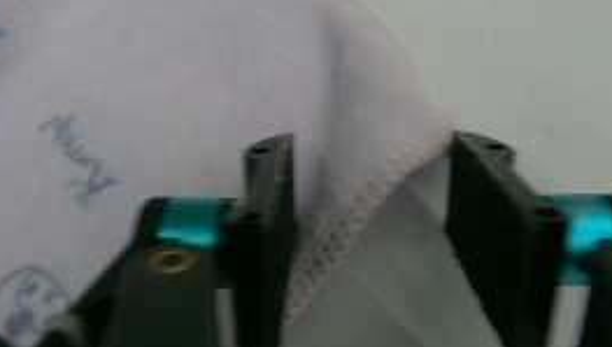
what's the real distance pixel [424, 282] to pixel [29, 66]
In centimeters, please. 10.1 cm
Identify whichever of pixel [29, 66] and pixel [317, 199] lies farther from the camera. pixel [29, 66]
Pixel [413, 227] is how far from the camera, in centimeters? 10.3 cm
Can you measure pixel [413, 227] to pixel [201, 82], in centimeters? 5.5 cm
